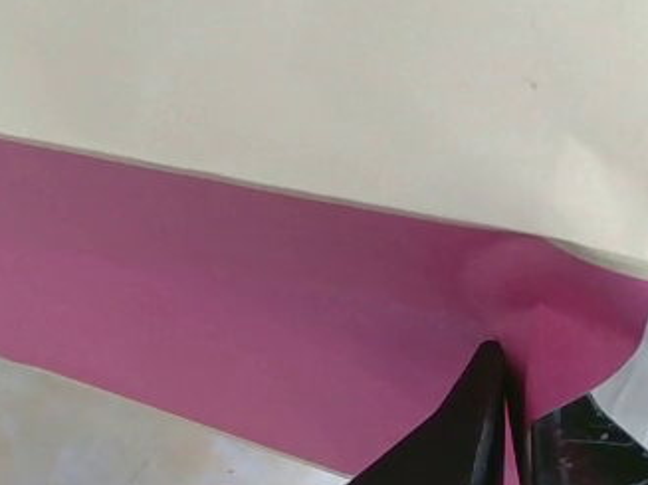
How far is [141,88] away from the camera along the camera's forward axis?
11.1cm

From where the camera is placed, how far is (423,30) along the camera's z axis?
0.325 feet

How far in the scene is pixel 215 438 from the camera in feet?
1.038

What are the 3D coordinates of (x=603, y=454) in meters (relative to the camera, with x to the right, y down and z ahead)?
(0.030, 0.023, 0.088)

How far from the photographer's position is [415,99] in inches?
3.75

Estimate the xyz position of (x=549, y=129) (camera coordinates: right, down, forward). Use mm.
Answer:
(24, -12, 89)

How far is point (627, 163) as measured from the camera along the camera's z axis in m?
0.086

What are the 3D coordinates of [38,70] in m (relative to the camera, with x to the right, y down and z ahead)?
(-0.035, -0.022, 0.119)

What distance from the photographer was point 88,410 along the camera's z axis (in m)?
0.307

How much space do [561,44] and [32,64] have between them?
68 millimetres

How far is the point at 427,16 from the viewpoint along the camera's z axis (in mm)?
99

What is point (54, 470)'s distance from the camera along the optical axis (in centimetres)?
30.0

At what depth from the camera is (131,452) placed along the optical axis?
30.7cm
